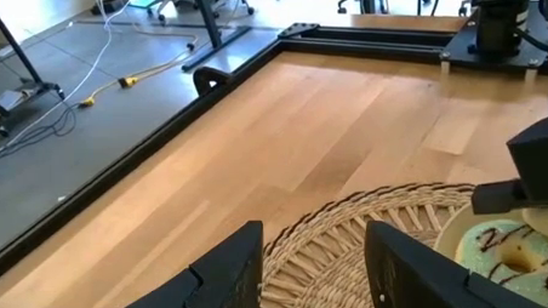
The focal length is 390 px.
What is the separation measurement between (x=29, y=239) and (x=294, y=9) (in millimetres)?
4074

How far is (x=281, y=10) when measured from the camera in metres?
4.218

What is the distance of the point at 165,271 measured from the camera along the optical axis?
0.391m

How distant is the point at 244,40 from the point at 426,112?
3443 millimetres

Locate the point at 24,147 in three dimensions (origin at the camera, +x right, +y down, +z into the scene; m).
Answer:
(-1.866, -0.049, 2.912)

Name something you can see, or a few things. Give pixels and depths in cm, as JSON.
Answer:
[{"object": "green donut", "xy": [523, 262], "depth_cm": 28.0}]

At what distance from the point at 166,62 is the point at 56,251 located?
3543 millimetres

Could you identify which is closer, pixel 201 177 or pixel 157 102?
pixel 201 177

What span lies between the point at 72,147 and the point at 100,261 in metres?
2.629

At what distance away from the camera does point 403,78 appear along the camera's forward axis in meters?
0.605

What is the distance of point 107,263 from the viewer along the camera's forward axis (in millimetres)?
417

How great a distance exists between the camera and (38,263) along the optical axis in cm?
43.8

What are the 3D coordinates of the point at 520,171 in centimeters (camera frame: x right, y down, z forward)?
(12.5, 0.9, 19.8)

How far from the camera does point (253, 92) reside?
67.2 cm

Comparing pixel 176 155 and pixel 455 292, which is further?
pixel 176 155

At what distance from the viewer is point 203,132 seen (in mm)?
600

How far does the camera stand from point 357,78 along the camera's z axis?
2.079ft

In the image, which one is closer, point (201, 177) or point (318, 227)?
point (318, 227)
